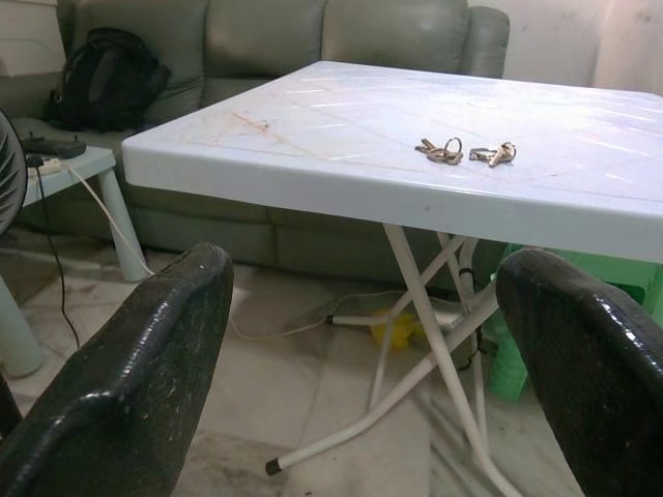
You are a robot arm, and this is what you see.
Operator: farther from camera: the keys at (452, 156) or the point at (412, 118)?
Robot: The point at (412, 118).
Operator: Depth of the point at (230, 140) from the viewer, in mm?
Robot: 449 mm.
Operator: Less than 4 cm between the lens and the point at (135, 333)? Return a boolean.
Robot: False
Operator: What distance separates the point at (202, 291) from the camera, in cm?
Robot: 7.7 cm.
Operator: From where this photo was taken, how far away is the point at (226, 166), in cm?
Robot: 40.1 cm.
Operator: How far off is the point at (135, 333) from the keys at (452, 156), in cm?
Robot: 39.9 cm.
